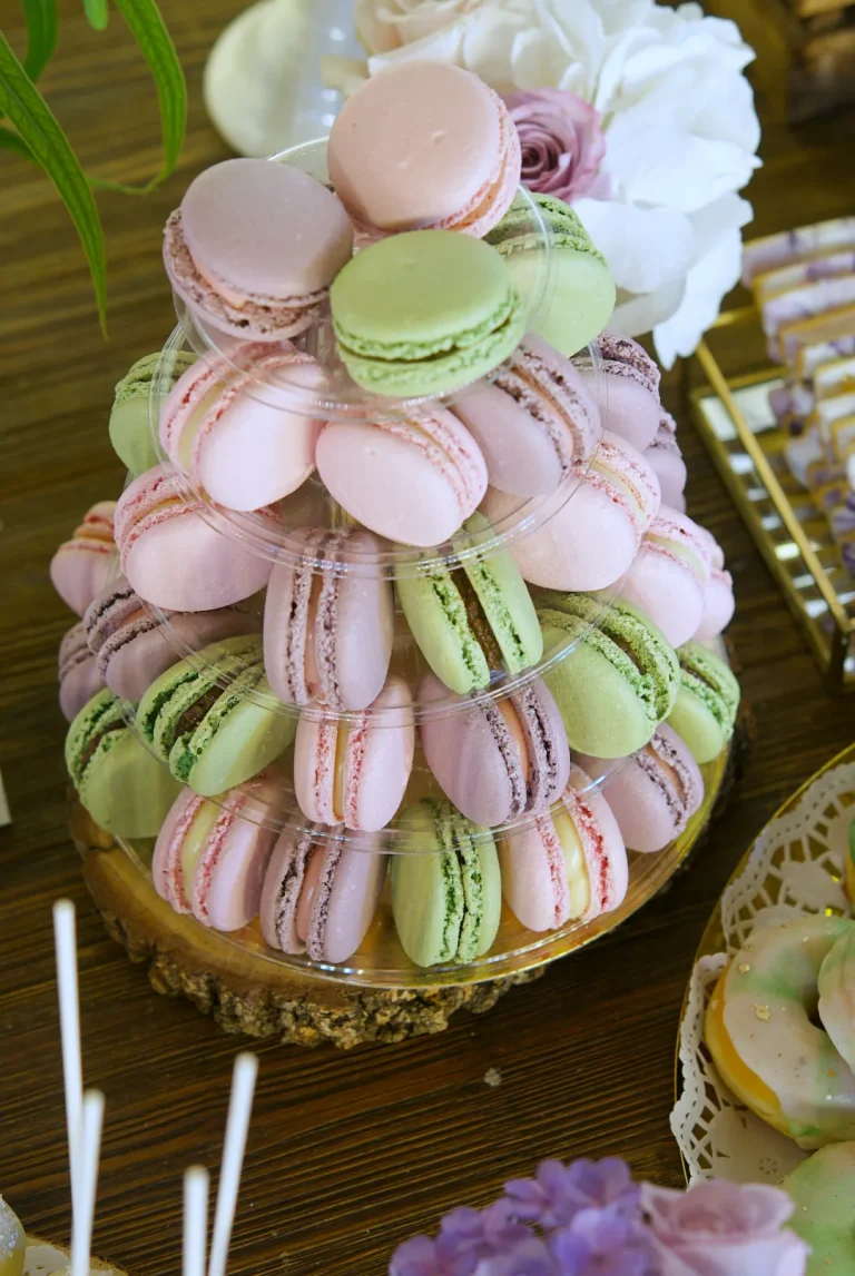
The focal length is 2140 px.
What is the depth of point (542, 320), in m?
0.557
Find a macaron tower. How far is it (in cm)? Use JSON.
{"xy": [392, 570], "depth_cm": 55.8}
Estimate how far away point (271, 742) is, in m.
0.611
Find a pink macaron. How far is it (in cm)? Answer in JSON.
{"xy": [330, 622], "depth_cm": 56.0}
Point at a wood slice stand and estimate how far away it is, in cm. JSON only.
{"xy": [268, 980], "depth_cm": 64.7}
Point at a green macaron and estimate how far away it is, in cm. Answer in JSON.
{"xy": [424, 313], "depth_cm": 50.4}
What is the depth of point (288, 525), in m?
0.566
